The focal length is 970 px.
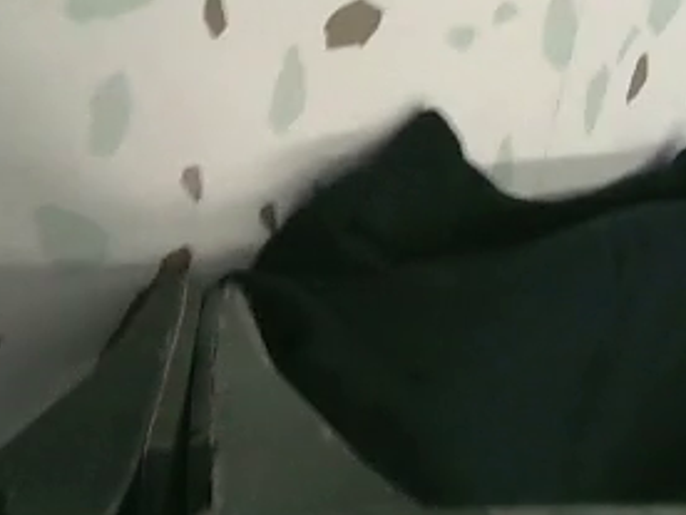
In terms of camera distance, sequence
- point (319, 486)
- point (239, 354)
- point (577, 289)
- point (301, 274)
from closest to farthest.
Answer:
point (319, 486) < point (239, 354) < point (301, 274) < point (577, 289)

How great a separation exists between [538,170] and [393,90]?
2.46 inches

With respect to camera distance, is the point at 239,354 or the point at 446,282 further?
the point at 446,282

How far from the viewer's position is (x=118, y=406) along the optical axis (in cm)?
9.4

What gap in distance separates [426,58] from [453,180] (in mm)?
26

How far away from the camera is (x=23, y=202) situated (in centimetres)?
12.4

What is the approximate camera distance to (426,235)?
0.628ft

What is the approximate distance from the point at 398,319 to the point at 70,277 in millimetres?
72

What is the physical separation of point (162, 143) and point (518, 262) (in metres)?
0.096

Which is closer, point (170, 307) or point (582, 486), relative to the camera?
point (170, 307)

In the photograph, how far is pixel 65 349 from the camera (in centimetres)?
13.9

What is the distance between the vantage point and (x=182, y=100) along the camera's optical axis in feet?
0.453

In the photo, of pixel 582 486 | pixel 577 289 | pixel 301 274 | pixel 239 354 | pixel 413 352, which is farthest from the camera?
pixel 582 486

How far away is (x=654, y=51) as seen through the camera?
0.826 ft

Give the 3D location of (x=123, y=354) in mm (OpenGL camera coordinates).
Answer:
(-25, -11, -109)

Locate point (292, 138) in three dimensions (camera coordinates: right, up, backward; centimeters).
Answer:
(-0.9, 2.0, -15.9)

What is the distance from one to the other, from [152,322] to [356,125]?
0.064 meters

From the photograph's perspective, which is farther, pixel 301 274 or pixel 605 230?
pixel 605 230

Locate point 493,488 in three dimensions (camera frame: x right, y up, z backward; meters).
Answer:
(0.032, -0.050, -0.222)

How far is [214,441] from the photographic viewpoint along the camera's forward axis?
0.087 m

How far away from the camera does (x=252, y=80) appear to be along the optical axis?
14.7 cm

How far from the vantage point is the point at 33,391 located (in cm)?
13.7
